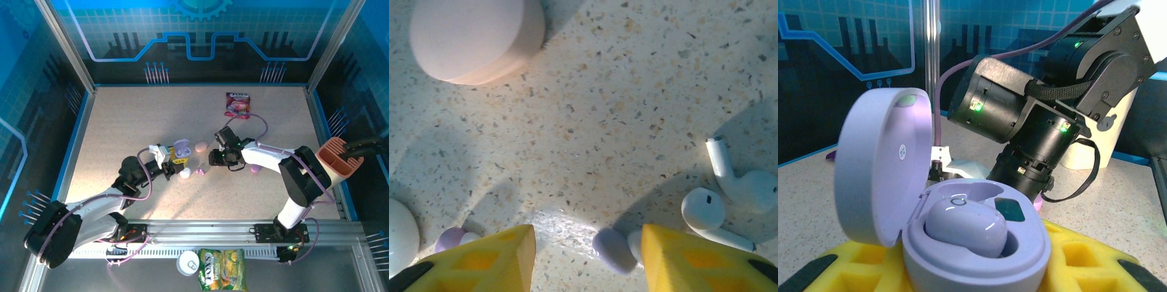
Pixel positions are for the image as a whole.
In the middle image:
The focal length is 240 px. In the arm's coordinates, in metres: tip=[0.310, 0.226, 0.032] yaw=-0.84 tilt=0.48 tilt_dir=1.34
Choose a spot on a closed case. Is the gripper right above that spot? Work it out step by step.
Closed case: at (473, 37)
Spot straight below the gripper: (600, 217)
Error right in the image ~ -0.045 m
Error up in the image ~ 0.079 m
Image right, in the arm's axes = (cos(yaw), sin(yaw)) = (cos(-0.84), sin(-0.84)) = (0.667, -0.745)
Image up, in the arm's axes = (-sin(yaw), cos(yaw)) = (0.745, 0.667)
Move = error right * image right + error up * image up = -0.045 * (0.667, -0.745) + 0.079 * (0.745, 0.667) = (0.029, 0.086) m
Goal = tip + move = (0.310, 0.226) + (0.029, 0.086) = (0.339, 0.312) m
Distance to move = sqrt(0.029**2 + 0.086**2) = 0.091 m
Lined up (within 0.02 m)? 0.091 >= 0.02, so no
